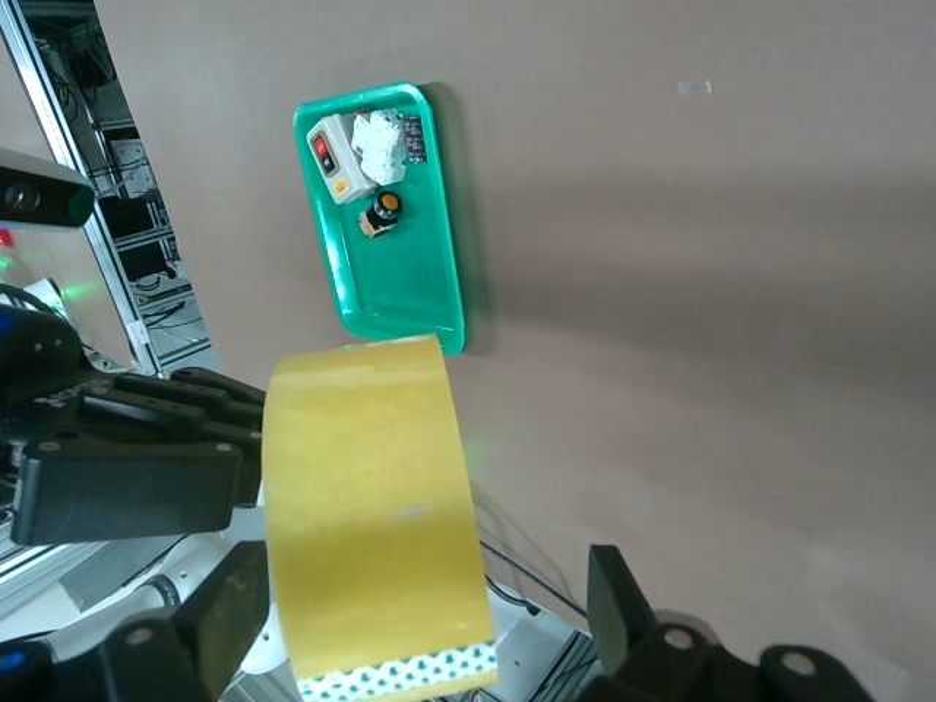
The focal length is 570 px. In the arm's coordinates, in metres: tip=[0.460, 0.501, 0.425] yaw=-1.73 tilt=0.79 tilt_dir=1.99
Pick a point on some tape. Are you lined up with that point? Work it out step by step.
Tape: pixel (375, 496)
Where the gripper would land if lowered vertically: (434, 559)
Error right in the picture ~ -0.010 m
Error up in the picture ~ 0.027 m
Picture right, in the arm's axes = (cos(yaw), sin(yaw)) = (cos(-1.73), sin(-1.73)) = (-0.159, -0.987)
Picture up, in the arm's axes = (-sin(yaw), cos(yaw)) = (0.987, -0.159)
Move = error right * picture right + error up * picture up = -0.010 * (-0.159, -0.987) + 0.027 * (0.987, -0.159) = (0.028, 0.006) m
New position = tip + move = (0.460, 0.501) + (0.028, 0.006) = (0.488, 0.507) m
Length of the move = sqrt(0.028**2 + 0.006**2) = 0.029 m
Lined up (within 0.02 m)? 0.029 >= 0.02, so no
